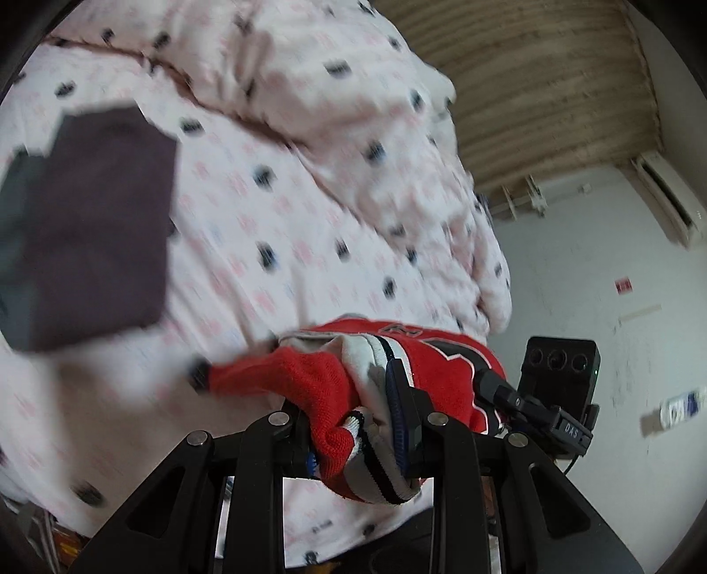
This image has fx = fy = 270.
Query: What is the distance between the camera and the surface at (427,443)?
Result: 0.075 meters, roughly.
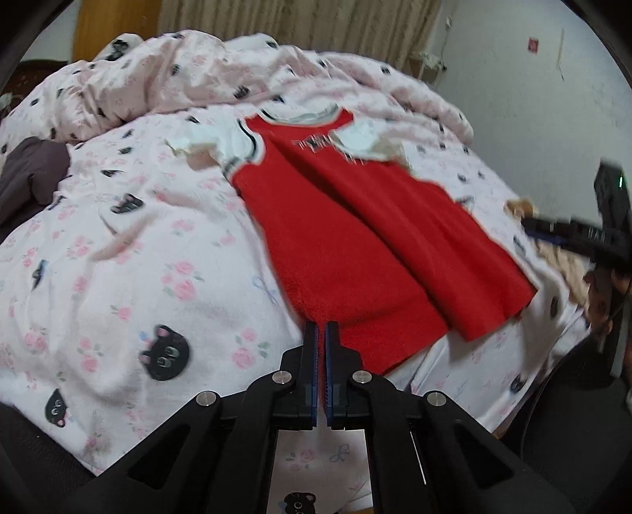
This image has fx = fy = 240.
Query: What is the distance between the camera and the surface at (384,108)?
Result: 0.436 meters, roughly.
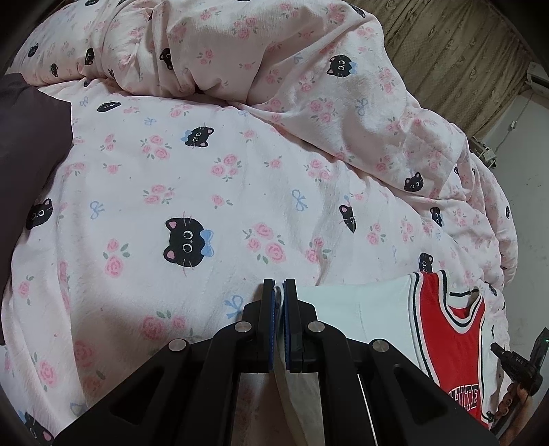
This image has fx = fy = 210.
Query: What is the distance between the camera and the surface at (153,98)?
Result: 0.190 meters, roughly.
